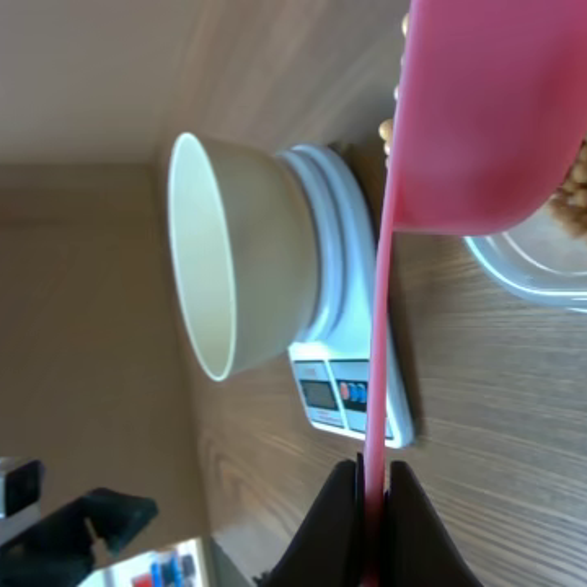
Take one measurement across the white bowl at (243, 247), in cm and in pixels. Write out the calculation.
Actual size ≈ 13.7 cm
Edge pixels: (231, 144), (258, 364)
Apparent size = √((258 − 231)² + (364 − 144)²) = 222 px
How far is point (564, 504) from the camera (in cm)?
24.2
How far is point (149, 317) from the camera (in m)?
1.078
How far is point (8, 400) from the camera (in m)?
0.952
